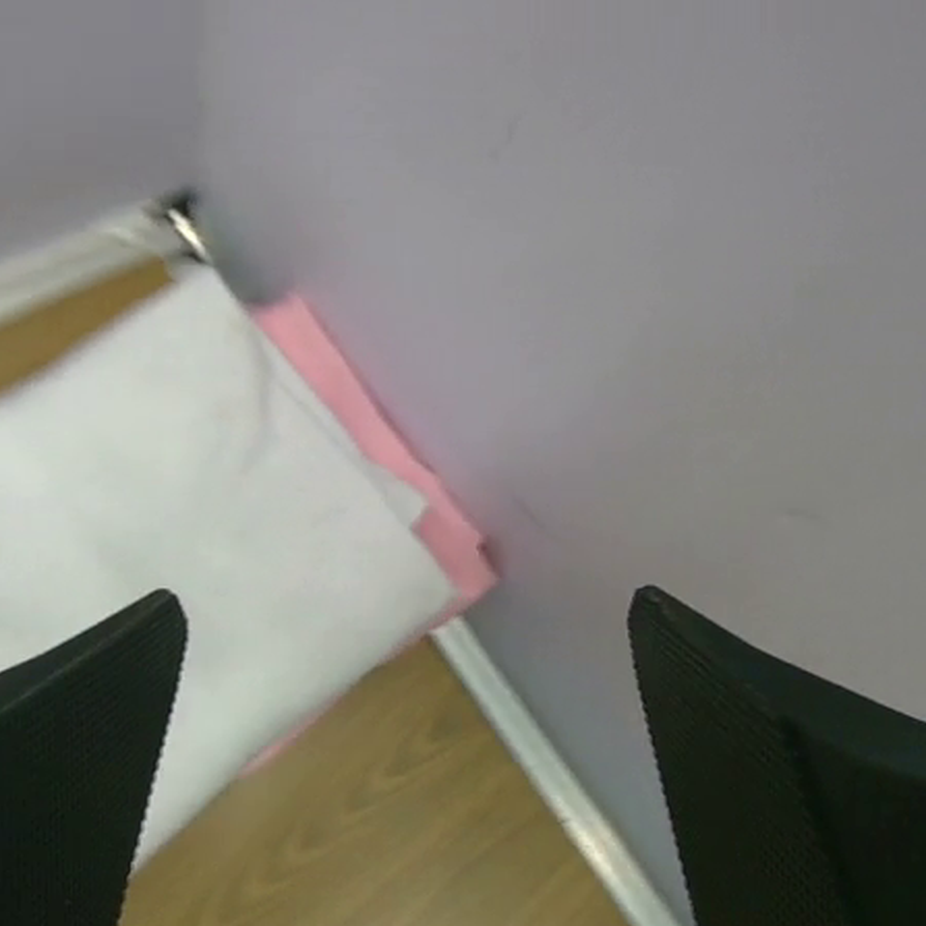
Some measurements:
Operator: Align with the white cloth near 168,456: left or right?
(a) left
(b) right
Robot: a
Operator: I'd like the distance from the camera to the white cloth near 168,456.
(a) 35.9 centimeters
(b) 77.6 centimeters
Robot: a
